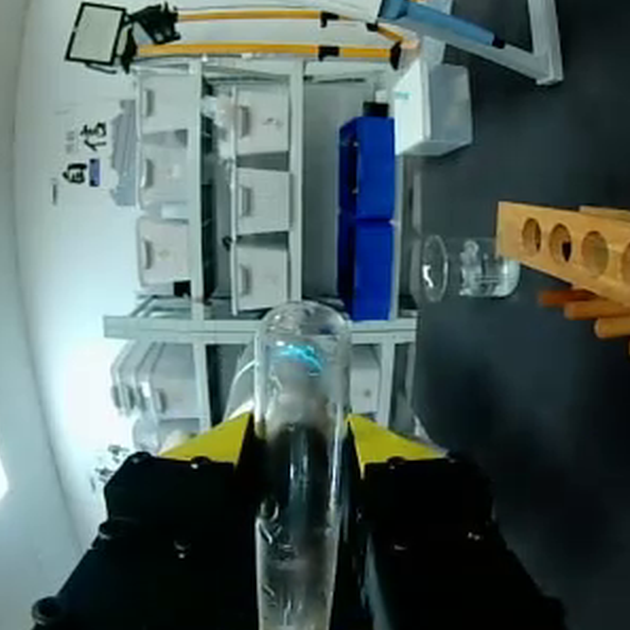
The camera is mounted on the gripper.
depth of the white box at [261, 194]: 1.745 metres.
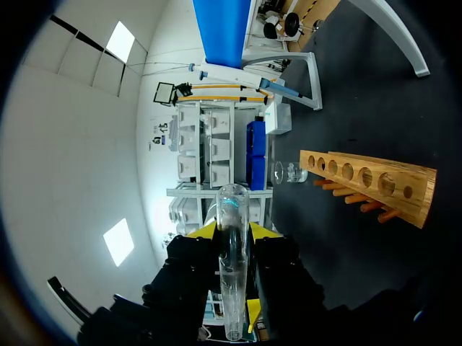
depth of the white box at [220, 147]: 1.746 metres.
